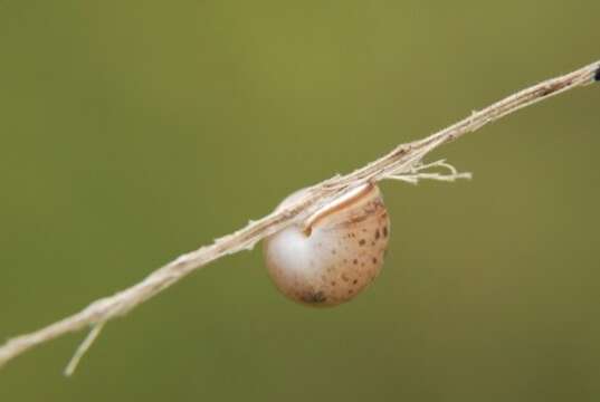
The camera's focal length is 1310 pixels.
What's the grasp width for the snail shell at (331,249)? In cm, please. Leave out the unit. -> 1.3
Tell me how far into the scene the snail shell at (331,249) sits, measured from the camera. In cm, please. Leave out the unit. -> 12.7
